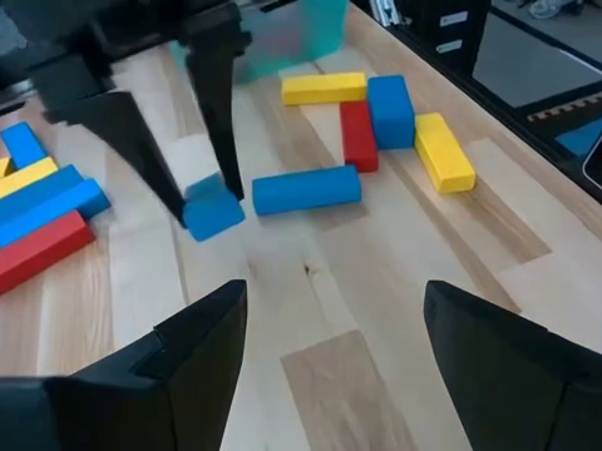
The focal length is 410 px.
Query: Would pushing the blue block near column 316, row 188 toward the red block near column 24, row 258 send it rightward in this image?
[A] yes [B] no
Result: B
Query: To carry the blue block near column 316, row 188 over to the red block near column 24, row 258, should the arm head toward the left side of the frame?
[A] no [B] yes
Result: B
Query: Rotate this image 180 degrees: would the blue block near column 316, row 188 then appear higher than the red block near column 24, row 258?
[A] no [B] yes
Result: A
